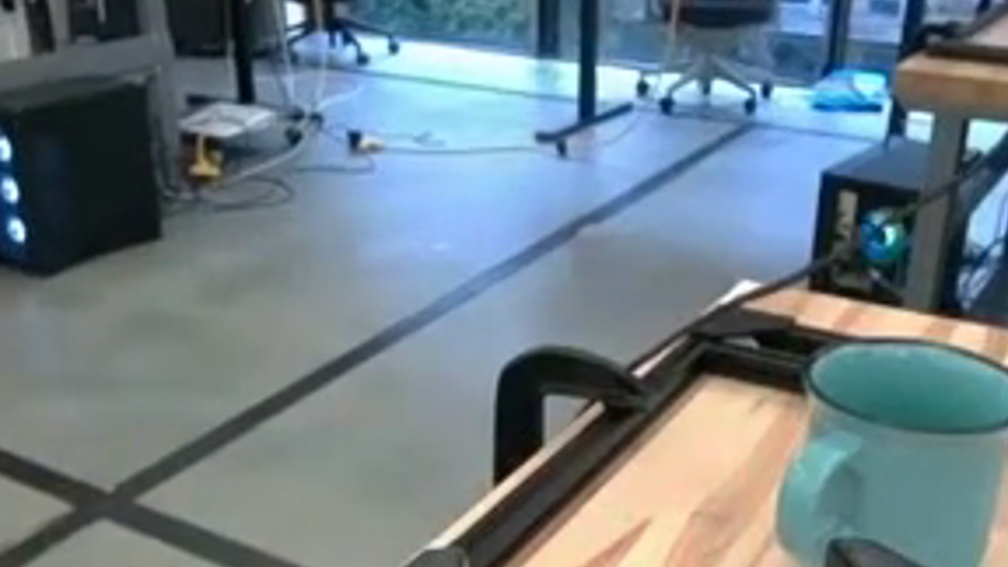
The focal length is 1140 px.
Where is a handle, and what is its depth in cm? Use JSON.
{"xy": [817, 509], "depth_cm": 54.7}
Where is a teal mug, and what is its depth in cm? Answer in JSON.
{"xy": [894, 477], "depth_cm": 54.4}
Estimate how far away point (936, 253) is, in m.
2.135
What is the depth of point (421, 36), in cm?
573.5
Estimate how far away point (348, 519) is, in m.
2.176
